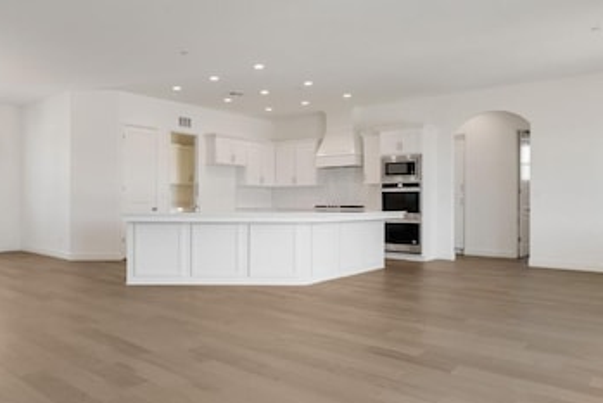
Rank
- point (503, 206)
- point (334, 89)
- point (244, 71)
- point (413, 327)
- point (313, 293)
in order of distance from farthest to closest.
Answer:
1. point (503, 206)
2. point (334, 89)
3. point (244, 71)
4. point (313, 293)
5. point (413, 327)

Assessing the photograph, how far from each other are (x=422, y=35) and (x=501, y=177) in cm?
533

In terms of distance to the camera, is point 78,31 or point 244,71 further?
point 244,71

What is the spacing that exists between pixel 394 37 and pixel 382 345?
3805 millimetres

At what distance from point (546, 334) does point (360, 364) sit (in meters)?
1.93

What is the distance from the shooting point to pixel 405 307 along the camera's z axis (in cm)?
518

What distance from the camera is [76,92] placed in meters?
7.67

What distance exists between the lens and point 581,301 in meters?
5.92

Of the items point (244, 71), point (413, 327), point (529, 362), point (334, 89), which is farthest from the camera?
point (334, 89)

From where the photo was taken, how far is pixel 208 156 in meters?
9.95

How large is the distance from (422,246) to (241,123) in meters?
4.72

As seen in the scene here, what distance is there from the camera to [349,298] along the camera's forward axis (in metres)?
5.53

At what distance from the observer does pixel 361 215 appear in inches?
300

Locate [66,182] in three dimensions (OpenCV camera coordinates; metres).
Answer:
(-4.23, -0.35, 7.67)

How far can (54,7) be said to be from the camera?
4.31 metres

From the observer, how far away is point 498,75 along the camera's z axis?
27.0 ft

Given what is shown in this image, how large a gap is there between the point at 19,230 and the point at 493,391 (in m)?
9.16

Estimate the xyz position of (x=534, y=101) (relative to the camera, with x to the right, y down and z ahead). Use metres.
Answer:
(3.77, -1.69, 8.90)

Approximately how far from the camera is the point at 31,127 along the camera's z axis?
8.57 m

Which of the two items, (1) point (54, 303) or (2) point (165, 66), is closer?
(1) point (54, 303)

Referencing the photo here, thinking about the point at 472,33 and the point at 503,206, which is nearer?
the point at 472,33

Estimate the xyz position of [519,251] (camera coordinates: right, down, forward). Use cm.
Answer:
(409, 99, 1029)

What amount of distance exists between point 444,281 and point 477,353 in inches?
135
